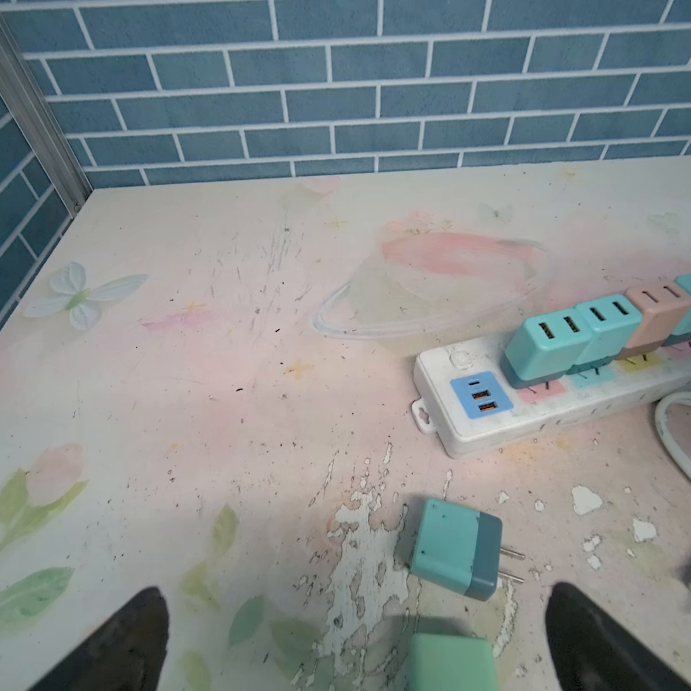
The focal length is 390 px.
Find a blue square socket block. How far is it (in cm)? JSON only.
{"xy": [481, 394], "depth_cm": 28.1}
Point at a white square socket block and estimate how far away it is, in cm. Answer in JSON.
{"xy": [600, 392], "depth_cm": 28.0}
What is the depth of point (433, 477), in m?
0.28
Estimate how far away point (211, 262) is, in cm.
44.1
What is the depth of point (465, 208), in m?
0.49
